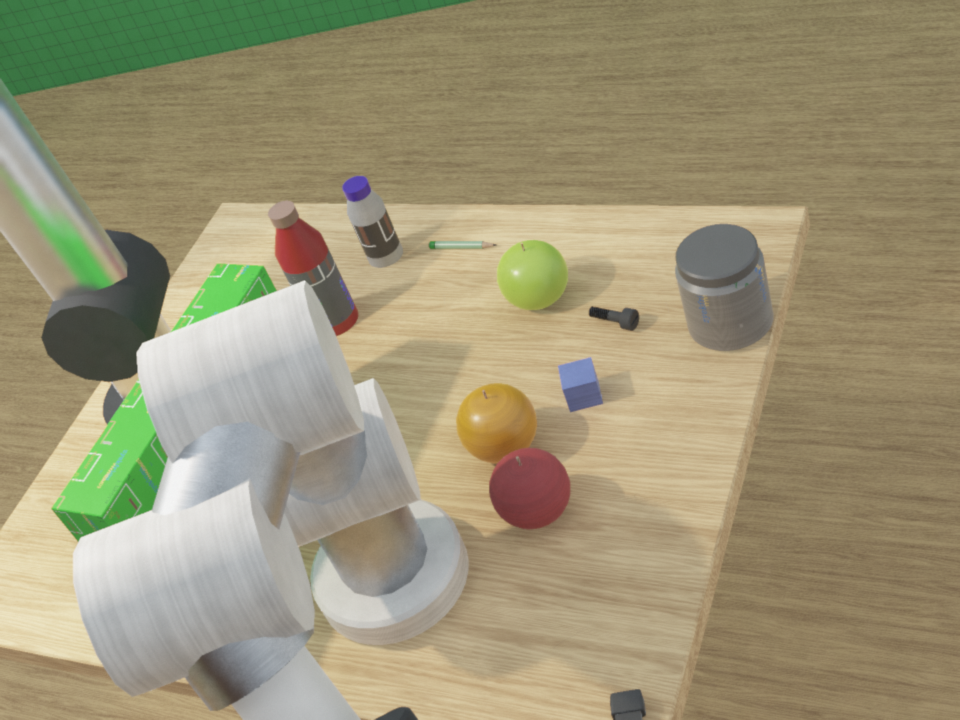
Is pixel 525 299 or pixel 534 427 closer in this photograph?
pixel 534 427

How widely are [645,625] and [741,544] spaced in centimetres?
111.7

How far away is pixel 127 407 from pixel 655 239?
60.1cm

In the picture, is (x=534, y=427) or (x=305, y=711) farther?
(x=534, y=427)

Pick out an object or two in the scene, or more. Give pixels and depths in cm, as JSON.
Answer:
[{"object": "cube", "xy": [580, 384], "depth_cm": 126.4}]

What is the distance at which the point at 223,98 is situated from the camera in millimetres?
3694

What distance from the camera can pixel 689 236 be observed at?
4.156ft

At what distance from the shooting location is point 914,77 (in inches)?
114.18

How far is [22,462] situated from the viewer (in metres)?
2.830

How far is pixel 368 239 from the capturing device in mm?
1503

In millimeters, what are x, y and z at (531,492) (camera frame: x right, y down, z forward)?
(45, 117, 1154)

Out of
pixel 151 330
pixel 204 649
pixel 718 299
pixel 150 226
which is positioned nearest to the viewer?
pixel 204 649

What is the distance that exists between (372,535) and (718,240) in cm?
44.0

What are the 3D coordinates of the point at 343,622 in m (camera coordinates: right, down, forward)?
(-0.120, 0.230, 1.146)

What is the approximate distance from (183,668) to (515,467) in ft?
1.392

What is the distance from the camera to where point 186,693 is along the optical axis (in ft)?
3.969

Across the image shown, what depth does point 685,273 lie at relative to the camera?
1.235m

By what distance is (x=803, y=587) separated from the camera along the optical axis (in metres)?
2.082
